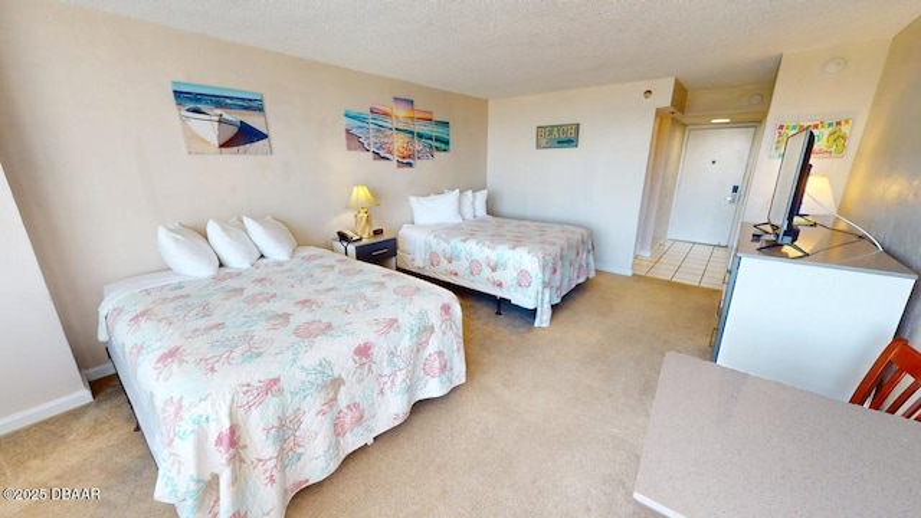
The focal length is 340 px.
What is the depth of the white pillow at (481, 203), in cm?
449.2
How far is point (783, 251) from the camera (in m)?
1.929
